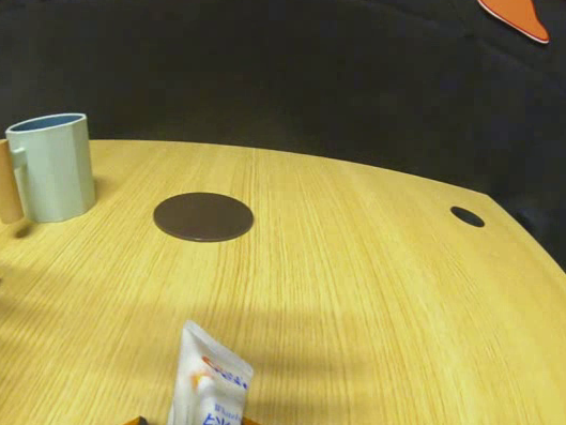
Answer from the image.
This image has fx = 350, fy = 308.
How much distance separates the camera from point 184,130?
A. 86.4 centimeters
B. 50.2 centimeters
B. 50.2 centimeters

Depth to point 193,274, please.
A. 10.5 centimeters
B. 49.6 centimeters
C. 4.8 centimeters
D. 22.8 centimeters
D. 22.8 centimeters

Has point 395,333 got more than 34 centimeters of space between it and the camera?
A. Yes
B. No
B. No

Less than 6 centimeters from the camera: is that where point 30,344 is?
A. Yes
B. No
B. No

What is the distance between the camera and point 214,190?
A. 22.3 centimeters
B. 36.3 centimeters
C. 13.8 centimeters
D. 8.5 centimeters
B. 36.3 centimeters

